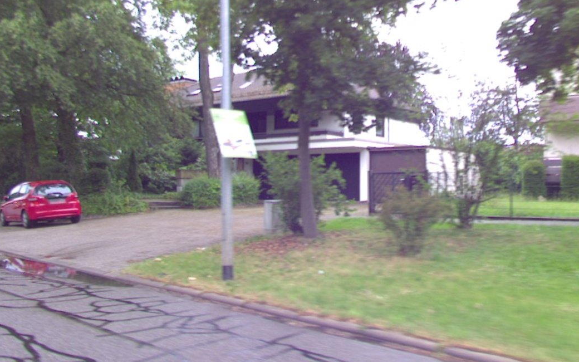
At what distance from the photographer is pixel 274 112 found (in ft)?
113

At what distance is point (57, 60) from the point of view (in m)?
19.2

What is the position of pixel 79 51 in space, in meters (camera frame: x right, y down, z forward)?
(-7.68, -4.69, 21.60)

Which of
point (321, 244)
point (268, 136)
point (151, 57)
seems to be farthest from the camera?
point (268, 136)

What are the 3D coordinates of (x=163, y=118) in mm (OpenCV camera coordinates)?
(-4929, -2433, 22866)

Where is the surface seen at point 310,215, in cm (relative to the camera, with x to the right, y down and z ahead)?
(49, 71, 1190)

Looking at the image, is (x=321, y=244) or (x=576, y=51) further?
(x=321, y=244)

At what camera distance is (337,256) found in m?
10.1

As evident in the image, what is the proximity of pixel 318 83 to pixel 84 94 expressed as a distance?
1195 cm

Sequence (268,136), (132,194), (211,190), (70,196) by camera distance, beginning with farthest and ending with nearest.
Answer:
(268,136)
(132,194)
(211,190)
(70,196)

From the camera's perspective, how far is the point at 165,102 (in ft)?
76.8

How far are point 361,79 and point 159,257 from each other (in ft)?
18.6

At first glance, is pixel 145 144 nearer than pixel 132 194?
Yes

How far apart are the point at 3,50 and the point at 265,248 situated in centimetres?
1228

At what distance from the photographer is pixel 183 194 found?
2428cm

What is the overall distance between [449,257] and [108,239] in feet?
32.4

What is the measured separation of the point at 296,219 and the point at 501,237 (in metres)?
4.59

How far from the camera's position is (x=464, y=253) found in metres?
9.53

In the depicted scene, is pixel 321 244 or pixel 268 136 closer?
pixel 321 244

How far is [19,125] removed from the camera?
34337 millimetres

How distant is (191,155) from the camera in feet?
109

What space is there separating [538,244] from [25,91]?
14.8 m

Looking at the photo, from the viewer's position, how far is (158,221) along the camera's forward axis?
19.1 m
